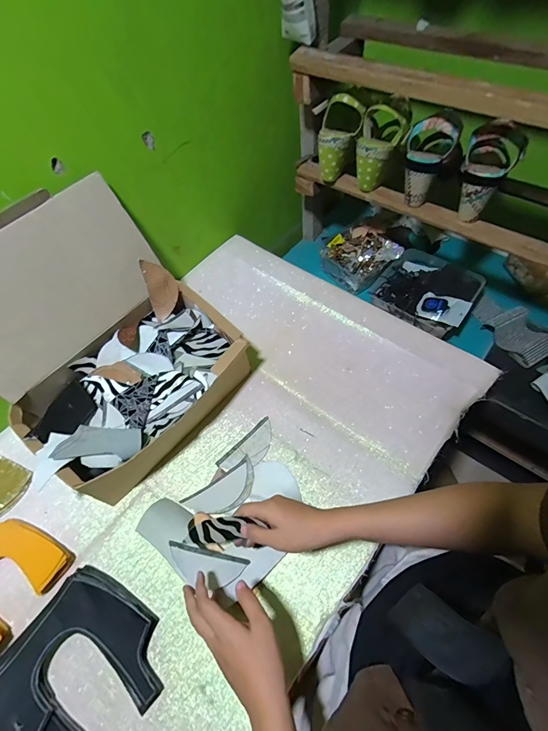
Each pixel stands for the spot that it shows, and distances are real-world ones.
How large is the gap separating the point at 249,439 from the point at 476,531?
335 mm

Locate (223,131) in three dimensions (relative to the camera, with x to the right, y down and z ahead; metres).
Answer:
(-0.097, -0.444, 0.673)

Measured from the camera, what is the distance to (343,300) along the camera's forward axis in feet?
2.297

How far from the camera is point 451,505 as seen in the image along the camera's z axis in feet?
1.224

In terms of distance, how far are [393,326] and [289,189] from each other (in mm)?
470

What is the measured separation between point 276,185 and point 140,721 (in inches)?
38.53

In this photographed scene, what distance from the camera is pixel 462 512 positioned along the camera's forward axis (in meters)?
0.366

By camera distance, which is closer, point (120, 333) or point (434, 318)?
point (120, 333)

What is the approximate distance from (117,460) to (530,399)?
0.742 m

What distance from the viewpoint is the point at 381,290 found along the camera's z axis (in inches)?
31.45

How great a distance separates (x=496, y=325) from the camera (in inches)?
29.70

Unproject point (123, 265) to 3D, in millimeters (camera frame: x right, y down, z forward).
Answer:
(-243, -162, 572)

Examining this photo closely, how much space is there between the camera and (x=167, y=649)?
452 millimetres

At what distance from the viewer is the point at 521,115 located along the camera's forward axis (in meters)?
0.470

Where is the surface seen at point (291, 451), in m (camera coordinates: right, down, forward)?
(0.029, 0.139, 0.572)

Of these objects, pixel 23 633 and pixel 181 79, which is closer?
pixel 23 633

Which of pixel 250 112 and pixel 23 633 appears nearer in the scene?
pixel 23 633

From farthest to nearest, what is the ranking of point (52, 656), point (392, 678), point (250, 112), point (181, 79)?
point (250, 112) > point (181, 79) > point (52, 656) > point (392, 678)

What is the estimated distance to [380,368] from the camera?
2.047ft

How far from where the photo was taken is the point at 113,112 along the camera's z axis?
0.509m

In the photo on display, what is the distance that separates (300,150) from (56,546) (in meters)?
0.887

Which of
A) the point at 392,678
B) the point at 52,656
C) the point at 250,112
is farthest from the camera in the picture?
the point at 250,112

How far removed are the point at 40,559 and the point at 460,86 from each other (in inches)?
34.70
